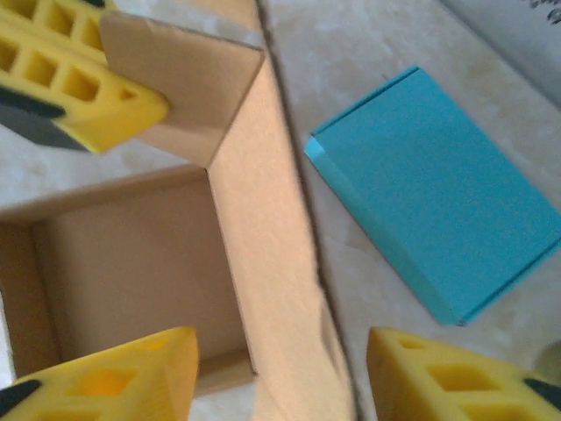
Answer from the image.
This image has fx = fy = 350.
If the gripper moves 30 cm in the direction it points, is it still short of the flat teal box seen at [439, 194], or not? Return JSON.
=> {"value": false}
is the flat teal box seen at [439, 194] on the gripper's right side
Return JSON.
=> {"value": true}
